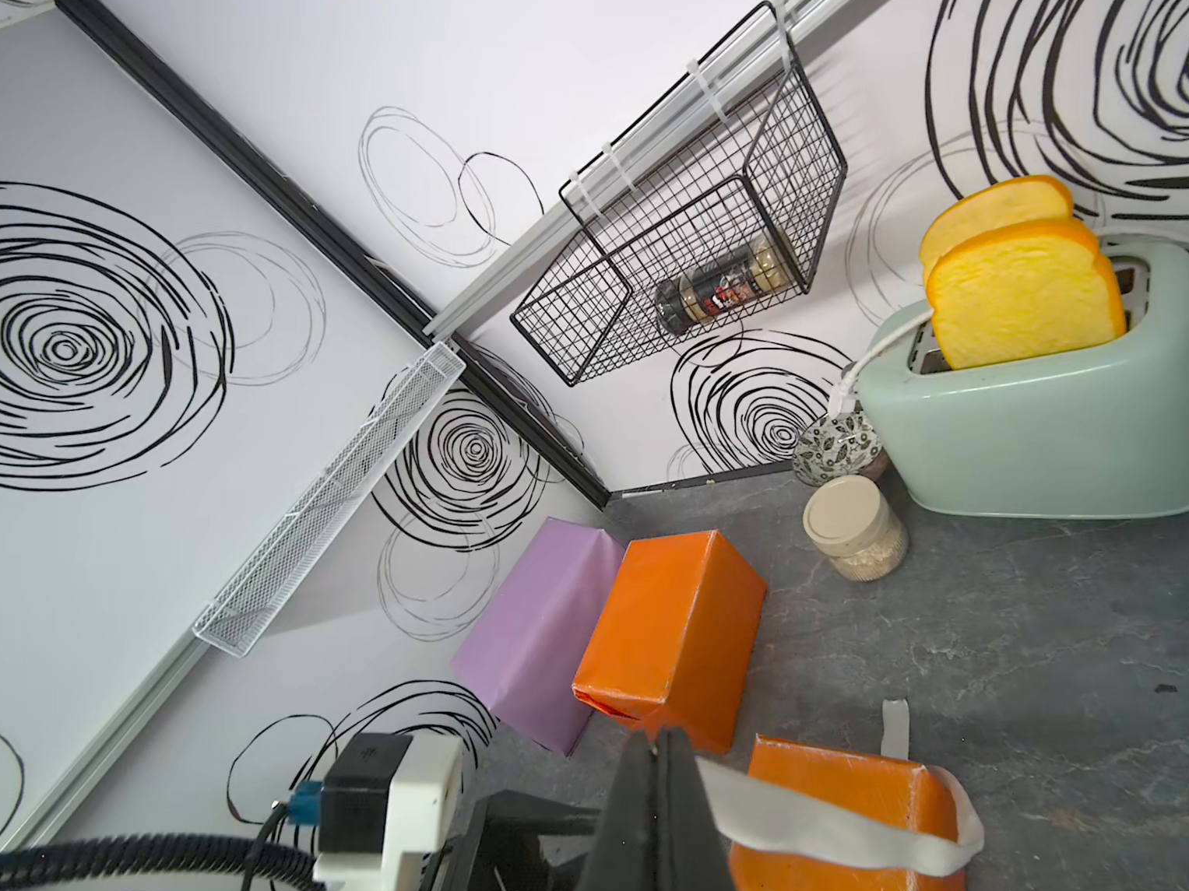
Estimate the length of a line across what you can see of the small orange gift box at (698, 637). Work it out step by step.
Physical size ~ 16.8 cm
Endpoints: (601, 615), (752, 650)
Size in the image = sqrt((752 - 601)**2 + (650 - 615)**2) = 155 px
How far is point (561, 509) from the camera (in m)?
1.006
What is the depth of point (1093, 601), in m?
0.398
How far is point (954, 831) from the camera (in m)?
0.333
